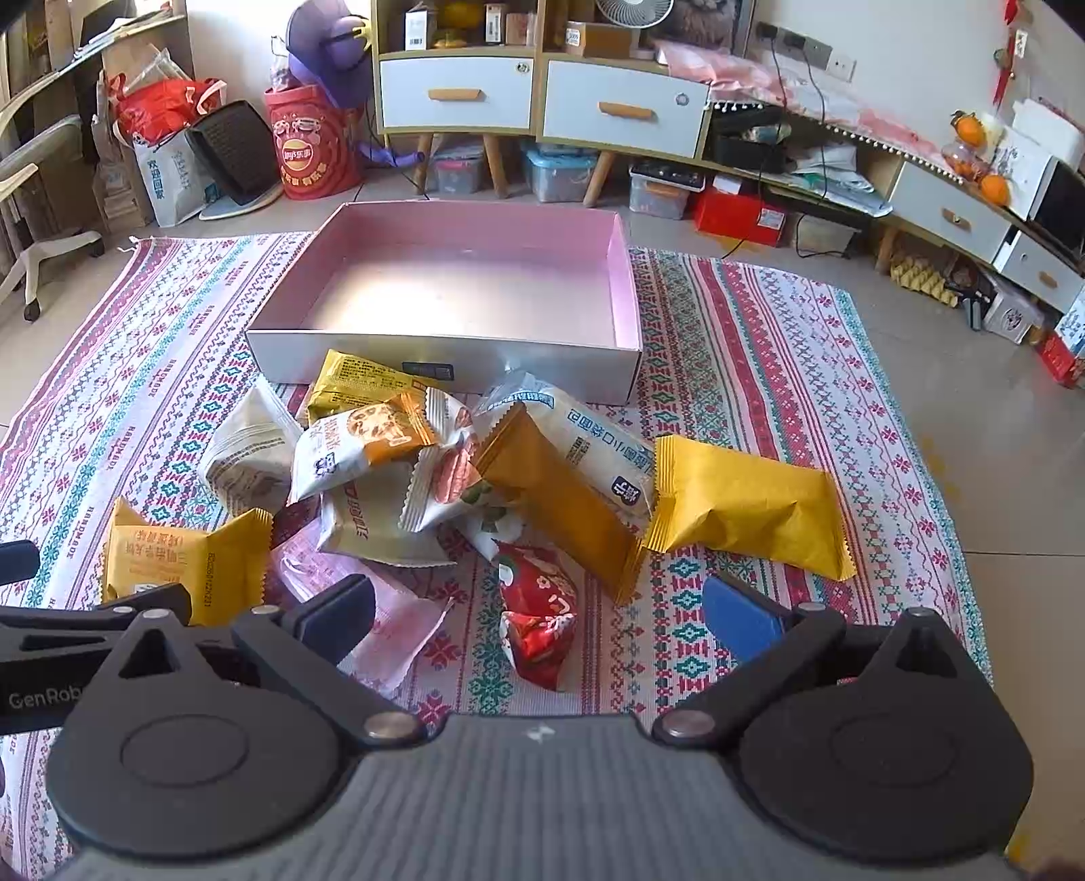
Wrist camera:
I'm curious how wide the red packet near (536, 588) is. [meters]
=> about 0.031 m
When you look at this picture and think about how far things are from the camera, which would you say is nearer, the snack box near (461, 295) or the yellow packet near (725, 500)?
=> the yellow packet
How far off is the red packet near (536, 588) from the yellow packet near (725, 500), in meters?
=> about 0.102 m
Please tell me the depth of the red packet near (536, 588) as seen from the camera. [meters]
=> about 0.207 m
